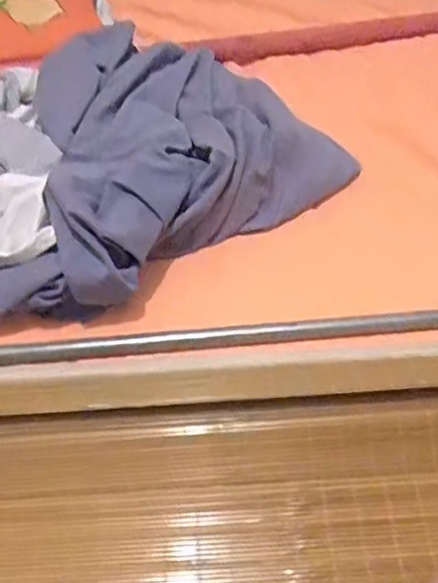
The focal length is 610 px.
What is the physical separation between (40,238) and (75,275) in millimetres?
50

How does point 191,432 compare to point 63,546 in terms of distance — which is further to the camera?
point 191,432

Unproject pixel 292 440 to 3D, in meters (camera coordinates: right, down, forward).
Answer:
(0.060, 0.123, 0.492)

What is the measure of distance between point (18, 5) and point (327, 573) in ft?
2.869

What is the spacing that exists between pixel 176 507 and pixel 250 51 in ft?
2.474

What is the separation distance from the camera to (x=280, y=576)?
1.417 ft

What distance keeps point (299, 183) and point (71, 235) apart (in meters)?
0.289

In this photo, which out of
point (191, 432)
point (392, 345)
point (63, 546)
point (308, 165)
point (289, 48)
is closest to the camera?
point (63, 546)

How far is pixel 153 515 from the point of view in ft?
1.515

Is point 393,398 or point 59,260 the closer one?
point 393,398

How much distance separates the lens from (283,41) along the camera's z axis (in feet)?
3.195

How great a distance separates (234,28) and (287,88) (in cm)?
17.0

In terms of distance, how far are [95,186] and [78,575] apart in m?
0.377

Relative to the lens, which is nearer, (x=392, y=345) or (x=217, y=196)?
(x=392, y=345)

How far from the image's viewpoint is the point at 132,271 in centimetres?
60.0

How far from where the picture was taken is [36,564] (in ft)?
1.451

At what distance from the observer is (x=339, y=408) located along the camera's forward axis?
1.644 feet

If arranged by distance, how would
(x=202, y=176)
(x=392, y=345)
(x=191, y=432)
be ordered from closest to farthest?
(x=191, y=432), (x=392, y=345), (x=202, y=176)

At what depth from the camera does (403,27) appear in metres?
0.989

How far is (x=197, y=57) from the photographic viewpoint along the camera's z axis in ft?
2.793

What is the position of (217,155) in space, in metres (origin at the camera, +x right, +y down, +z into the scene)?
(-0.002, -0.148, 0.686)

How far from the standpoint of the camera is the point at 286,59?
987 millimetres

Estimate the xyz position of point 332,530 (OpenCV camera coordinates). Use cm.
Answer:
(8.8, 18.4, 45.3)
